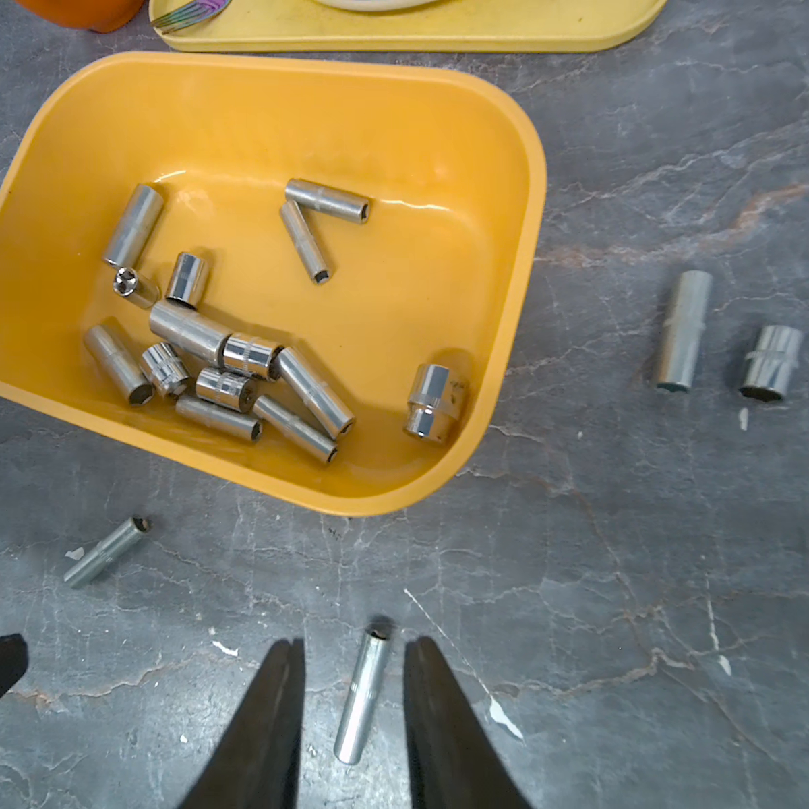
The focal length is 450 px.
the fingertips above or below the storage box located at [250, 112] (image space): below
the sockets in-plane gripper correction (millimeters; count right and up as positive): (-86, 16)
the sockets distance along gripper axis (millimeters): 160
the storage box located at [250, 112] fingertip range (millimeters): 230
